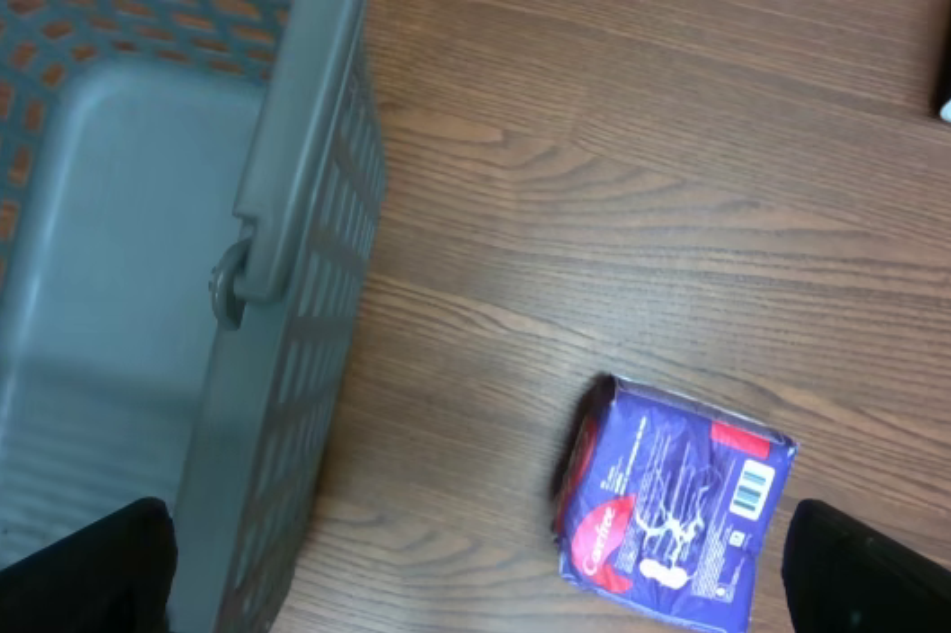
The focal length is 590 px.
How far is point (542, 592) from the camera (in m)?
0.405
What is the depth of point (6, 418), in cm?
41.2
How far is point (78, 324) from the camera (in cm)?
41.4
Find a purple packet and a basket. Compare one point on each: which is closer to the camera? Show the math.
Purple packet: at (680, 468), depth ~ 34.7 cm
Basket: at (114, 123), depth ~ 41.8 cm
Compare the depths: 34.7 < 41.8
Closer to the camera: purple packet
